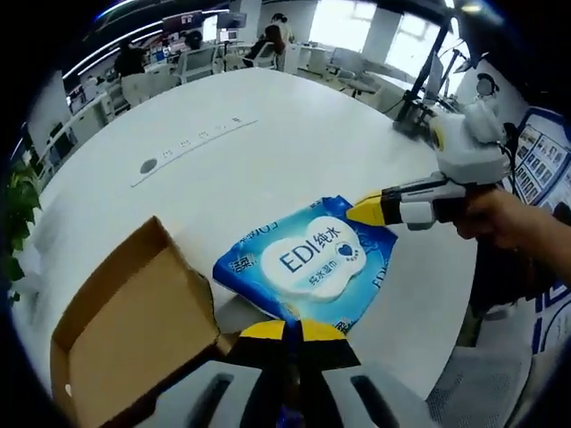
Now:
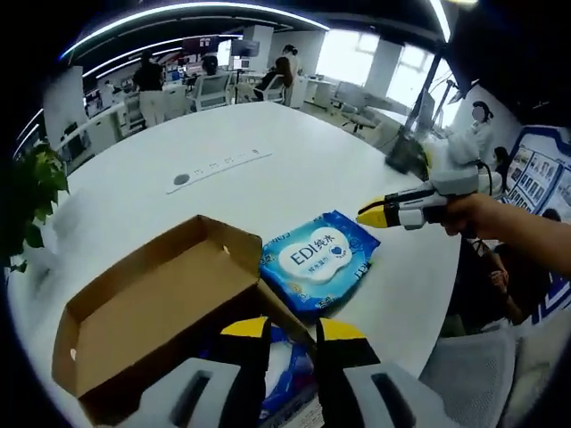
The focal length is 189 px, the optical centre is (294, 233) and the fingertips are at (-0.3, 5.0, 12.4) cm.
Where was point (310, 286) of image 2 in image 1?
[310, 306]
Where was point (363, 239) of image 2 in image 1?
[373, 234]
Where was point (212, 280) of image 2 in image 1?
[176, 317]
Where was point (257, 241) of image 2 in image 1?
[202, 282]
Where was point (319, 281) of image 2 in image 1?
[326, 297]
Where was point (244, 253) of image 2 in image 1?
[199, 292]
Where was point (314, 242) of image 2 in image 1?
[313, 237]
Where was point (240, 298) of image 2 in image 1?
[200, 357]
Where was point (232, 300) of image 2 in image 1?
[194, 359]
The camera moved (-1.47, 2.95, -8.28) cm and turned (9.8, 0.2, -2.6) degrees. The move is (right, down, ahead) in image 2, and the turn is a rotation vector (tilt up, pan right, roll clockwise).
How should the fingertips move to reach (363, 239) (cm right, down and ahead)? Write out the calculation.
Same point in image 1: (373, 234)
Lens distortion: small
Corrected for the turn = (373, 234) rotated by (-9.8, -0.2, 2.6) degrees = (373, 270)
Disparity in y = 270 - 239 = 31 px
Pixels from centre = 270 - 233 = 37 px
Depth = (focal length * move down - pixels from centre * move ahead) / disparity = (189 * 2.95 - 37 * (-8.28)) / 31 = (557.55 - (-306.36)) / 31 = 863.91 / 31 = 27.9 cm
Right of the camera ~ 10.7 cm
Down from the camera ~ 1.0 cm
Offset = (right, down, depth) - fingertips = (10.7, 1.0, 27.9) - (-0.3, 5.0, 12.4) = (11.0, -4.0, 15.5) cm
Would closing now pinch that exact spot? no
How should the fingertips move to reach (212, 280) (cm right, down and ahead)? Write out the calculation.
Same point in image 1: (176, 317)
Lens distortion: too large to triangulate
Depth ~ 17.4 cm
Right of the camera ~ -8.3 cm
Down from the camera ~ 4.8 cm
Offset = (right, down, depth) - fingertips = (-8.3, 4.8, 17.4) - (-0.3, 5.0, 12.4) = (-8.0, -0.2, 5.0) cm
Would closing now pinch that exact spot? no
